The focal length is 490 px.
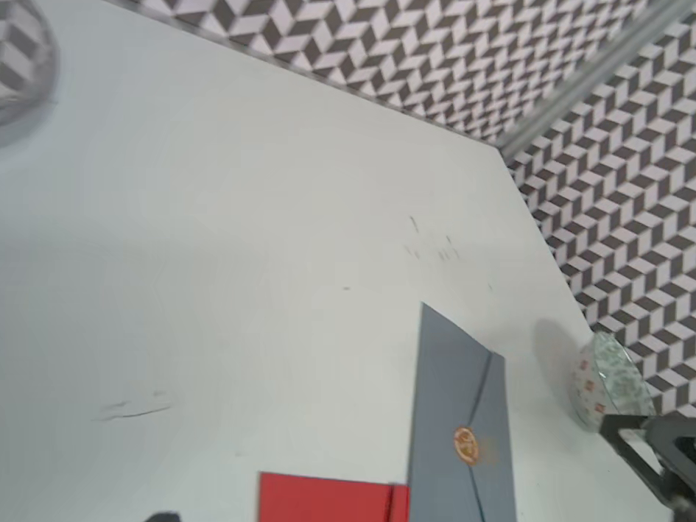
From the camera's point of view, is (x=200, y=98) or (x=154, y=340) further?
(x=200, y=98)

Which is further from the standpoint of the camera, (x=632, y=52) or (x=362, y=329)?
(x=632, y=52)

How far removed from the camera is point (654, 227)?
0.67 metres

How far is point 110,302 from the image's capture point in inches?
11.32

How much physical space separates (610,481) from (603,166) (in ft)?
1.41

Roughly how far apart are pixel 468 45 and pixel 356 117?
164 mm

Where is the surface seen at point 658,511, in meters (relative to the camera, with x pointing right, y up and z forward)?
(0.364, -0.273, 0.553)

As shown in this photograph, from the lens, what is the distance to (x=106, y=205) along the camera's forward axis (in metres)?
0.32

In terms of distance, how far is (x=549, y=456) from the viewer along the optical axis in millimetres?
466

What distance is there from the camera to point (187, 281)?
323 mm

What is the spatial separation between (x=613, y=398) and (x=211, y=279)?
17.21 inches

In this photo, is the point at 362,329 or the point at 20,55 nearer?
the point at 20,55

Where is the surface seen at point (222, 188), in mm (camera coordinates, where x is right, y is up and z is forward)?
(-91, 51, 381)

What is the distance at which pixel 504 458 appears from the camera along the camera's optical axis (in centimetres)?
42.5

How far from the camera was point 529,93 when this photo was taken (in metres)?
0.72

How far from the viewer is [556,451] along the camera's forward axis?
479 millimetres

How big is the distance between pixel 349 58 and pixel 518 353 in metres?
0.35

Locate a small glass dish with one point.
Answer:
(611, 390)
